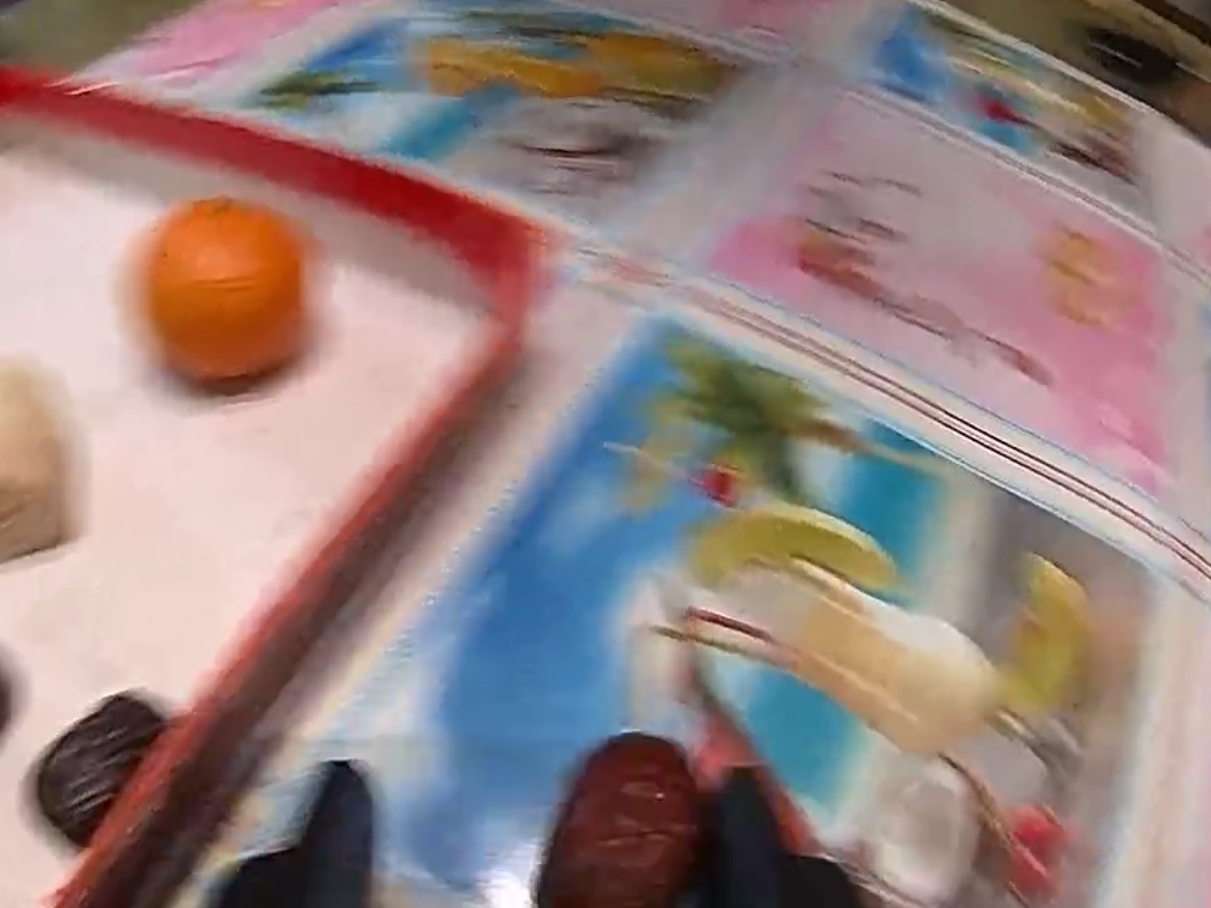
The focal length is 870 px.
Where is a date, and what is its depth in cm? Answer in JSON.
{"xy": [621, 849], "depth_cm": 10.5}
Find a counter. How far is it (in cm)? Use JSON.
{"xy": [949, 341], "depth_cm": 18.9}
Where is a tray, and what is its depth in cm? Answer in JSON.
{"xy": [272, 172], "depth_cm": 17.1}
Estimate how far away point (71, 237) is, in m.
0.186
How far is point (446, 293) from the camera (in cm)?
17.5
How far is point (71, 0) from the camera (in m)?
0.293
